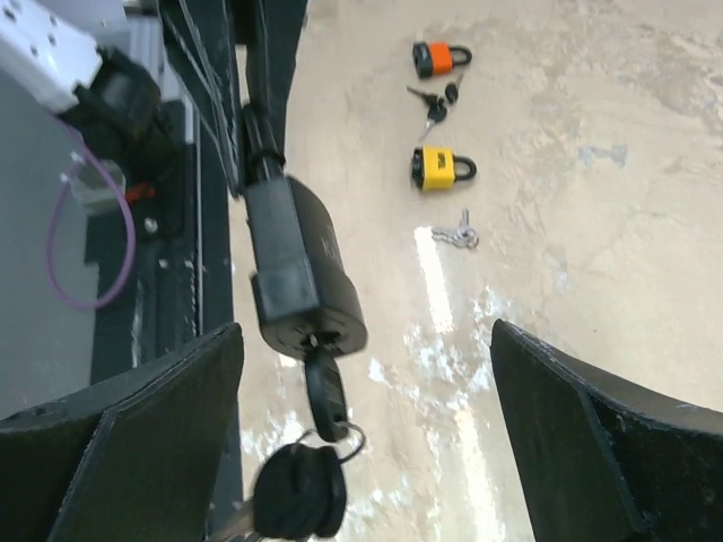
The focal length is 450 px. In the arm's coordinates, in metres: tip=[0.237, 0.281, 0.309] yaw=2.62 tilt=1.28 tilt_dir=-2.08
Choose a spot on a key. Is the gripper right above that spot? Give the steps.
Key: at (325, 399)
Going straight down, the gripper lands at: (366, 331)
Offset right in the image: about -0.011 m
Offset up in the image: about -0.023 m
Image right, in the arm's axes = (cos(yaw), sin(yaw)) = (cos(2.62), sin(2.62)) = (-0.867, 0.498)
Image up, in the arm's axes = (-sin(yaw), cos(yaw)) = (-0.498, -0.867)
Move = offset right * image right + offset up * image up = -0.011 * (-0.867, 0.498) + (-0.023) * (-0.498, -0.867) = (0.021, 0.014) m
Goal = tip + move = (0.237, 0.281) + (0.021, 0.014) = (0.258, 0.295) m
Length of the move = sqrt(0.021^2 + 0.014^2) = 0.025 m
Lined up (within 0.02 m)? 0.025 >= 0.02, so no
